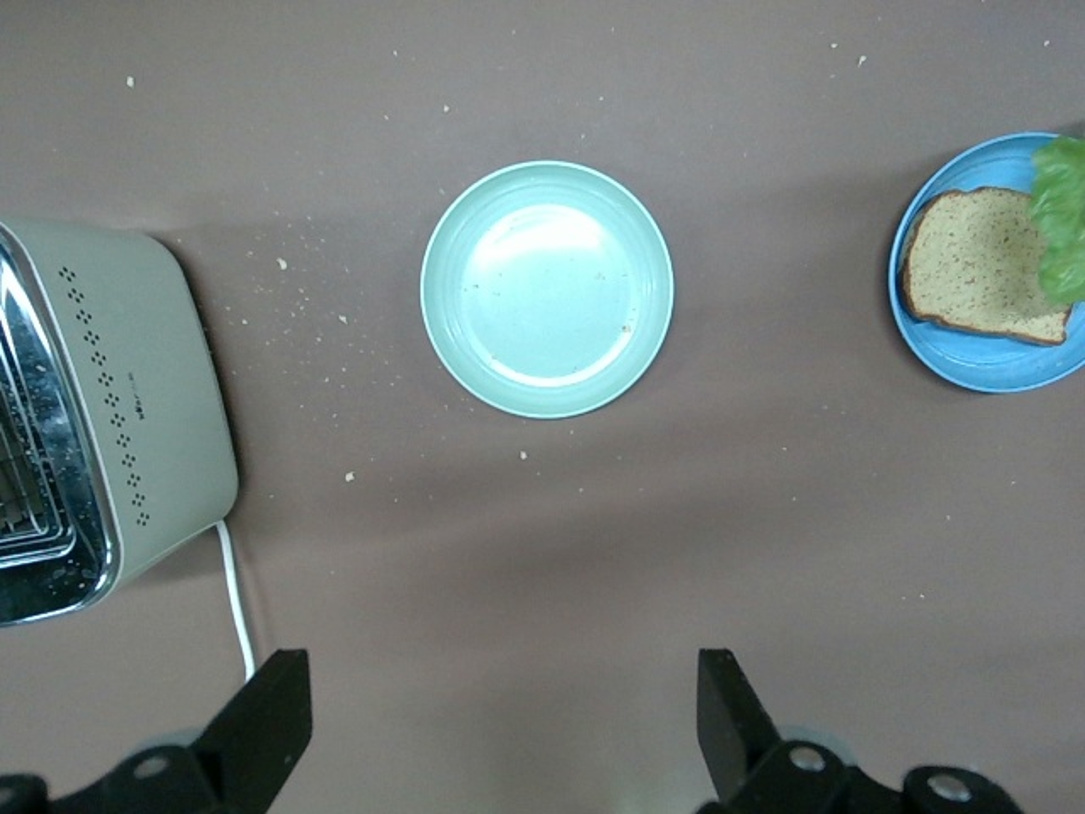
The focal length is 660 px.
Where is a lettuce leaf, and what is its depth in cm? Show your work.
Position in the image: (1057, 204)
Edge pixels: (1057, 138), (1057, 302)
Size in the image = 302 - 138 = 164 px
Actual size ~ 12.3 cm
Depth = focal length * actual size / size in the image = 660 * 12.3 / 164 = 49.5 cm
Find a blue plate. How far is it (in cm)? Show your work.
Position in the image: (548, 280)
Edge pixels: (546, 161), (546, 418)
Size in the image = 418 - 161 = 257 px
Actual size ~ 20.0 cm
Depth = focal length * actual size / size in the image = 660 * 20.0 / 257 = 51.4 cm
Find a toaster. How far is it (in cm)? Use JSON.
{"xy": [119, 467], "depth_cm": 40.4}
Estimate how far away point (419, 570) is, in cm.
58.0
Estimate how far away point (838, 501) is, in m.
0.565
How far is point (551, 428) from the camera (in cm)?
55.7
